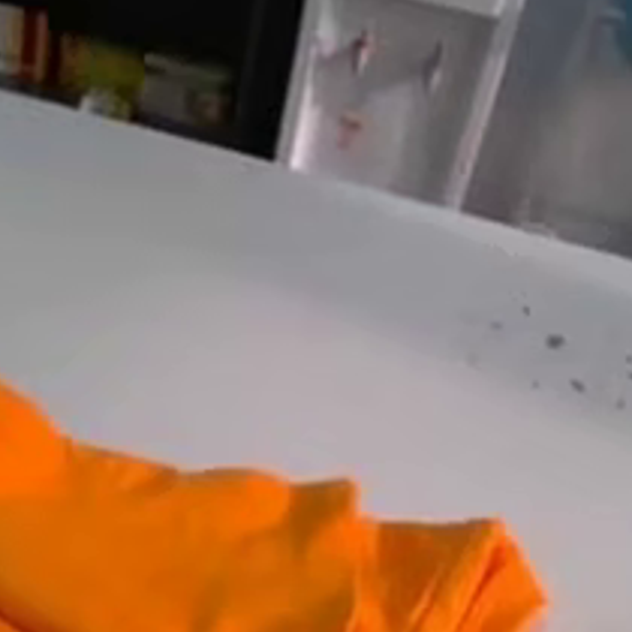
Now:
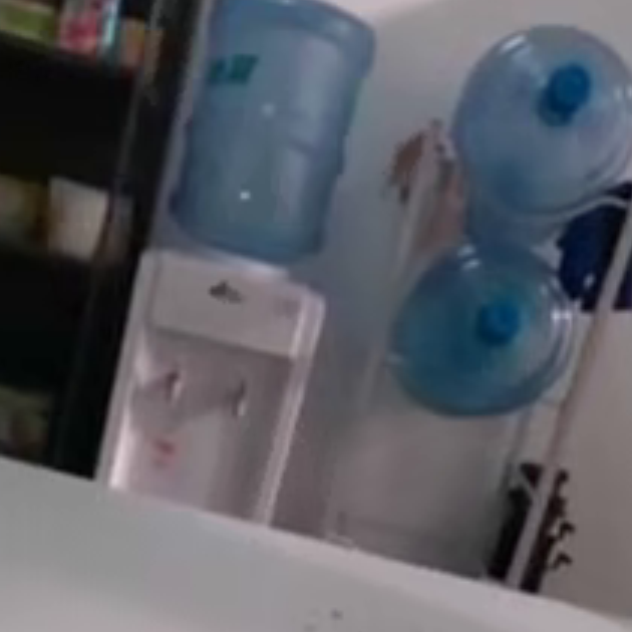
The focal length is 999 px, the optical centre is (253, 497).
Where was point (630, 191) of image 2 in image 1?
out of view
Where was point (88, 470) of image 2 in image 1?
[268, 151]
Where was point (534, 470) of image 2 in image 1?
out of view
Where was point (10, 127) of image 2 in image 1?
out of view
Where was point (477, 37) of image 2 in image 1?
out of view
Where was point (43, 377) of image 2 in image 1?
[221, 49]
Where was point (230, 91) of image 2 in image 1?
out of view
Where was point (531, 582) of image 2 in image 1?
out of view
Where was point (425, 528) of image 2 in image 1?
out of view
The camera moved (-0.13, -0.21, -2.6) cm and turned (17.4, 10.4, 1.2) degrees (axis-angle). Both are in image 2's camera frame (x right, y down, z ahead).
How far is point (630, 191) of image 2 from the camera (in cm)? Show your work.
Same point in image 1: out of view, so can't triangulate
Depth by eye ≈ 150.3 cm
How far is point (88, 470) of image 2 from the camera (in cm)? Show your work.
Same point in image 1: (268, 151)
Lens distortion: small
With the camera's turn undone = (268, 151) rotated by (-17.4, -10.4, -1.2) degrees = (84, 467)
Parallax in x = 84 − 88 = -4 px, too small to triangulate
Depth by eye ≈ 187.9 cm
